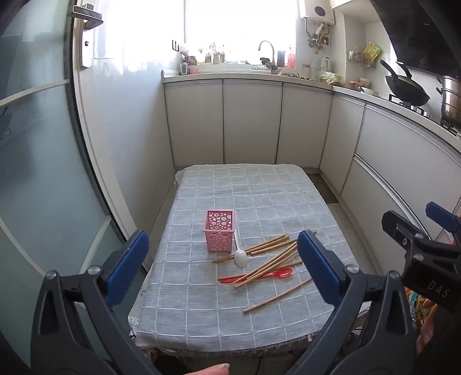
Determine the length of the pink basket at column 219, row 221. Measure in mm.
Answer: I'd say 116 mm.
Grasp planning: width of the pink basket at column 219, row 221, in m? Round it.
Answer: I'd estimate 0.07 m.
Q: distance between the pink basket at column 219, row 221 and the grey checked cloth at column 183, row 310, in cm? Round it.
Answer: My estimate is 26 cm.
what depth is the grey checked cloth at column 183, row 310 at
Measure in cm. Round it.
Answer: Looks like 32 cm.
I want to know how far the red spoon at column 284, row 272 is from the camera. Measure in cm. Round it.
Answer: Somewhere near 40 cm.
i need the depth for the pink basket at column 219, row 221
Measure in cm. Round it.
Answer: It's 49 cm away.
